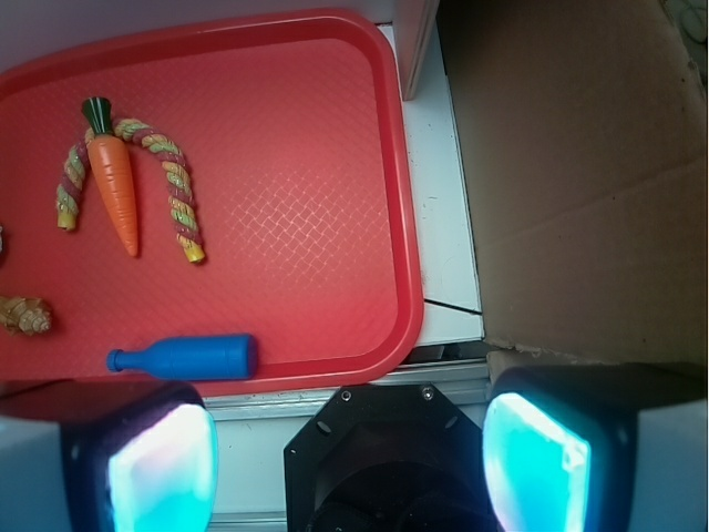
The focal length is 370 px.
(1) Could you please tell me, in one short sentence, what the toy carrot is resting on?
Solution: The toy carrot is resting on a tray with a raised rim, along with a twisted rope-like item.
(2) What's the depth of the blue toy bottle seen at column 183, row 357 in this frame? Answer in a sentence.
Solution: It's roughly 25.4 cm from the lens.
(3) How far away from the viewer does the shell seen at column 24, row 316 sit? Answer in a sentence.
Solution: I'd estimate 26.2 cm.
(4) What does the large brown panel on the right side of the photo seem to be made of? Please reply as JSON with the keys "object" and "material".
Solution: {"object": "large brown panel", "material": "cardboard"}
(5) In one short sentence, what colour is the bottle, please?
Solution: The bottle is blue.
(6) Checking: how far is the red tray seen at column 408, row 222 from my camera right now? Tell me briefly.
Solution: Close to 27.7 cm.
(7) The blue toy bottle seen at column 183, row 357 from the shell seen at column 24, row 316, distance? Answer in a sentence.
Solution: My estimate is 13.4 cm.
